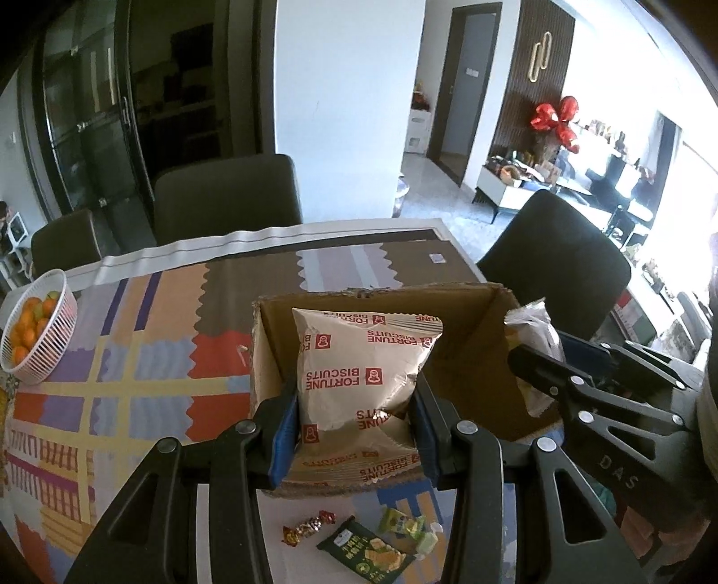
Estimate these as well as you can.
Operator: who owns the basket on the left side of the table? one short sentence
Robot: The photo can't tell who owns the basket.
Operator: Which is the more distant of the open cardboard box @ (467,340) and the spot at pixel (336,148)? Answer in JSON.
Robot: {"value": "spot at pixel (336,148)"}
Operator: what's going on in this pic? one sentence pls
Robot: Black gripper jaws hold a Fortune Biscuits packet at an open cardboard box on a patterned tablecloth, with chairs and a living area behind.
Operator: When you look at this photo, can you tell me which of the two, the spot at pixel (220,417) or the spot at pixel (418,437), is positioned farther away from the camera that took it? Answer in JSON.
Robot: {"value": "spot at pixel (220,417)"}
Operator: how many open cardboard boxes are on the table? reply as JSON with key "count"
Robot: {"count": 1}
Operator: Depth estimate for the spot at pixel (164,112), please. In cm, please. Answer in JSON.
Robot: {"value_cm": 150.1}
